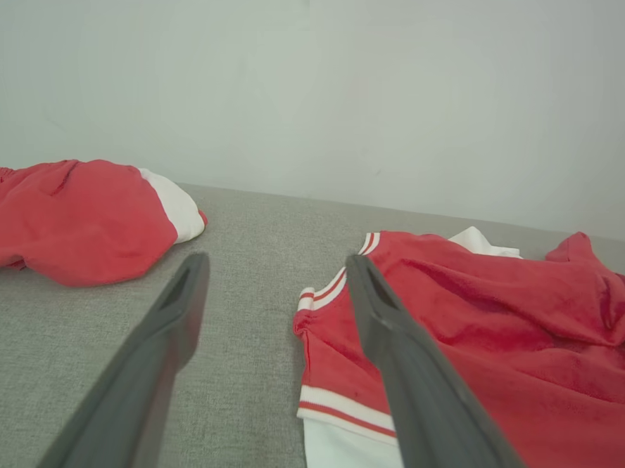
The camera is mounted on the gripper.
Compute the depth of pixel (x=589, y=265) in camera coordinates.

31.1 centimeters

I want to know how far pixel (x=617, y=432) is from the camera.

21.1 centimeters

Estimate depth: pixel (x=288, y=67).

57.3 centimeters

